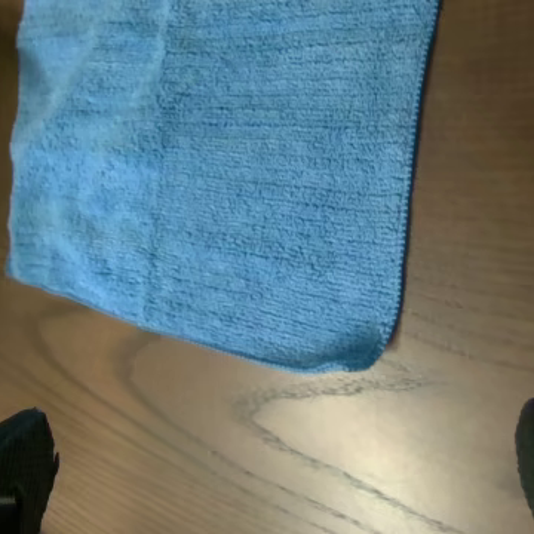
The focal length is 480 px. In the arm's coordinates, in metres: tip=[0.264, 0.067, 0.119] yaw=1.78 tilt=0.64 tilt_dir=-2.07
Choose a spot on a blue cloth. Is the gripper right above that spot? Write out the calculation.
Blue cloth: at (214, 135)
Spot straight below the gripper: (425, 337)
Error right in the picture ≈ -0.112 m
Error up in the picture ≈ 0.099 m
Picture right, in the arm's axes = (cos(yaw), sin(yaw)) = (cos(1.78), sin(1.78)) = (-0.208, 0.978)
Picture up, in the arm's axes = (-sin(yaw), cos(yaw)) = (-0.978, -0.208)
Move = error right · picture right + error up · picture up = -0.112 · (-0.208, 0.978) + 0.099 · (-0.978, -0.208) = (-0.074, -0.130) m
Target = tip + move = (0.264, 0.067) + (-0.074, -0.130) = (0.190, -0.063) m
Length of the move = √((-0.074)² + (-0.130)²) = 0.150 m
Lined up (within 0.02 m)? 0.150 ≥ 0.02, so no
